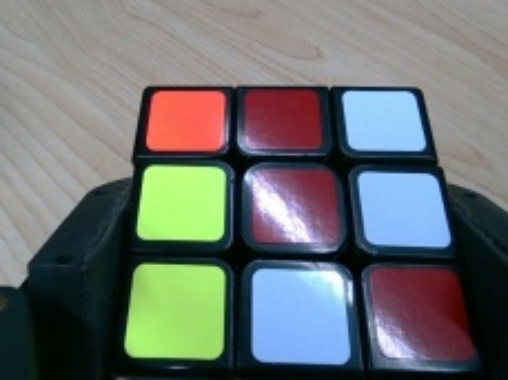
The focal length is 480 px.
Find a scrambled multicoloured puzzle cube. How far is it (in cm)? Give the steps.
Location: (296, 312)
Edge pixels: (129, 258), (453, 258)
Apparent size = 453 - 129 = 324 px
Physical size ≈ 5.7 cm
Depth = focal length × physical size / apparent size = 480 × 5.7 / 324 = 8.4 cm
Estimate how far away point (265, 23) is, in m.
0.237
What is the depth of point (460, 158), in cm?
18.6
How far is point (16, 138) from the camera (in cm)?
20.1
